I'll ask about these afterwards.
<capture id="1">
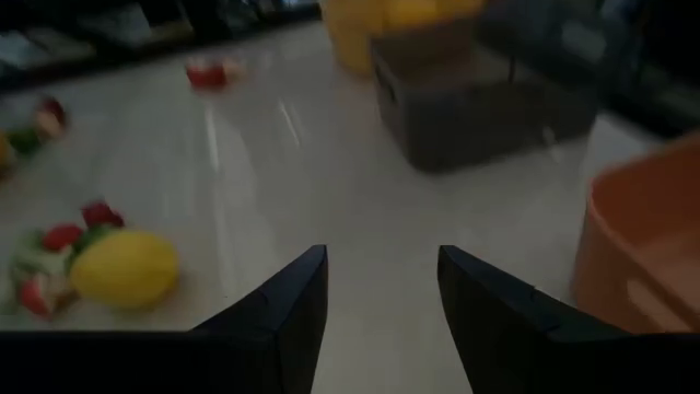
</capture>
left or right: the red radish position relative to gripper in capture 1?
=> Left
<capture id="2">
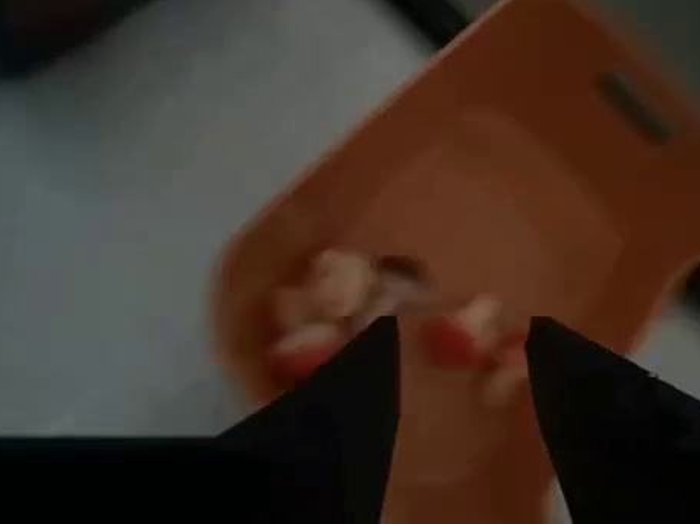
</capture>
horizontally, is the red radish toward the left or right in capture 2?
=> Right
